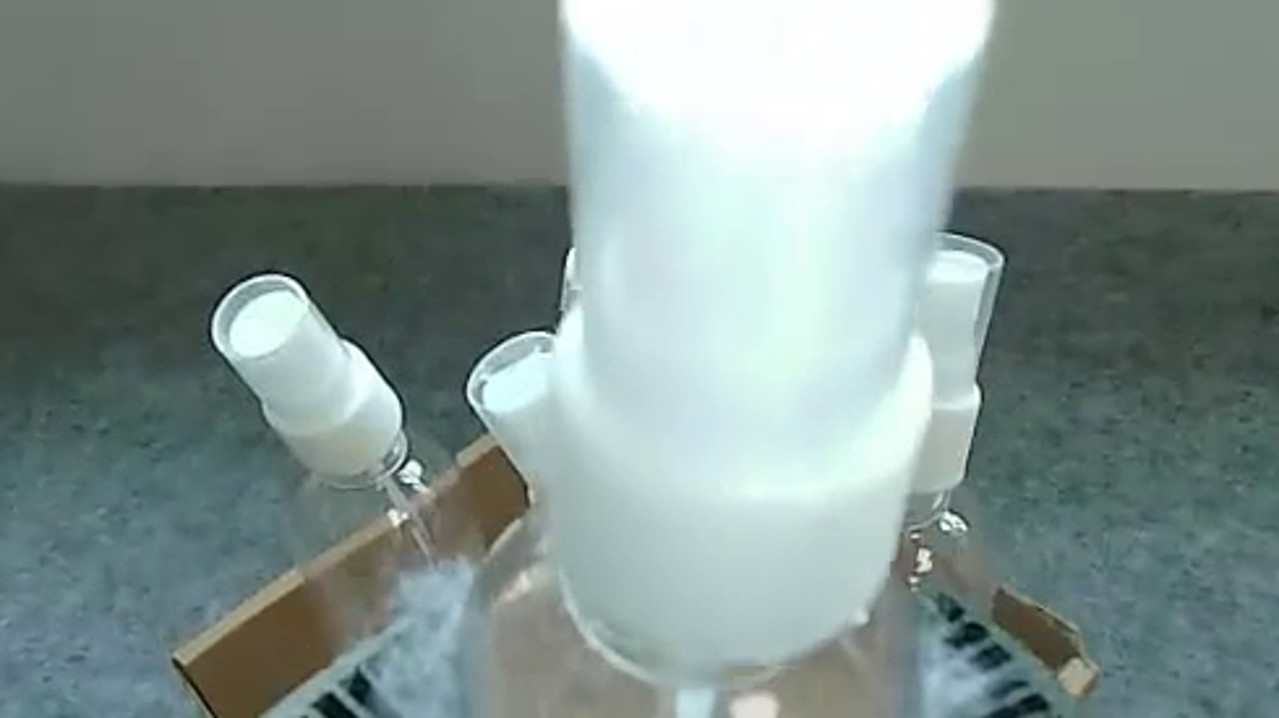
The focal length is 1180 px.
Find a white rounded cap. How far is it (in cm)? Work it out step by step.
Location: (332, 408)
Opposite edges: (233, 288), (380, 465)
Apparent size = √((380 - 233)² + (465 - 288)²) = 230 px
True size ≈ 4.5 cm
Depth = focal length × true size / apparent size = 1180 × 4.5 / 230 = 23.1 cm
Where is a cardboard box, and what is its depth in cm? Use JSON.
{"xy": [233, 677], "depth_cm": 29.3}
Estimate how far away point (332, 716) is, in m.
0.102
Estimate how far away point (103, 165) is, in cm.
50.7
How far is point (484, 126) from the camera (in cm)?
45.4
